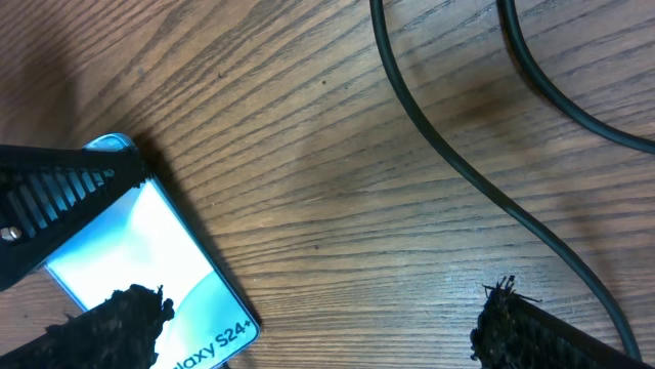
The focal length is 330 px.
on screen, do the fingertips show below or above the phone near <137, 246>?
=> Below.
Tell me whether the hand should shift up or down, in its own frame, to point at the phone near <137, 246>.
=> Down.
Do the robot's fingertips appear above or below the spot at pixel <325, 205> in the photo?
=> Below.
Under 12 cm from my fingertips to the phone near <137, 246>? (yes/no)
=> No.
